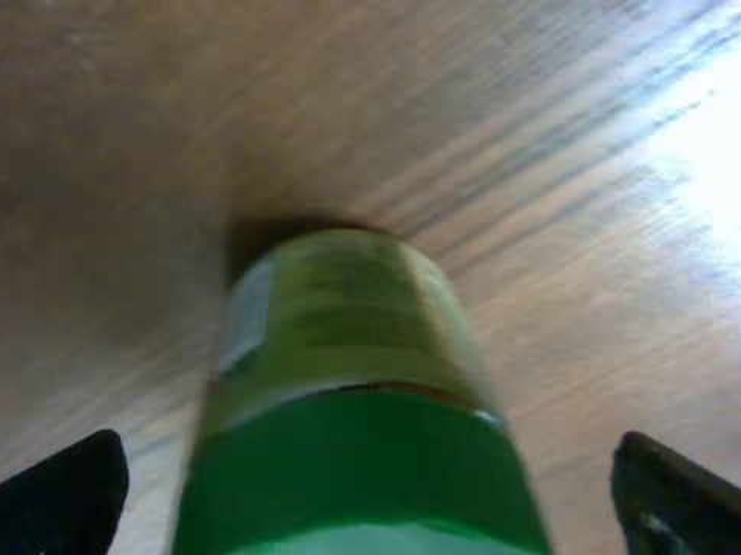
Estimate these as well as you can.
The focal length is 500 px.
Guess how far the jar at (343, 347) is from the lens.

9.1cm

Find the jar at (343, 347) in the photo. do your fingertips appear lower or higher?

Lower

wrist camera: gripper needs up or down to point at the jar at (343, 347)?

Up

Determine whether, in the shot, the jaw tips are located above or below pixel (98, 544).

Above

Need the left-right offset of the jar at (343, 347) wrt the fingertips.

Left by 0.3cm

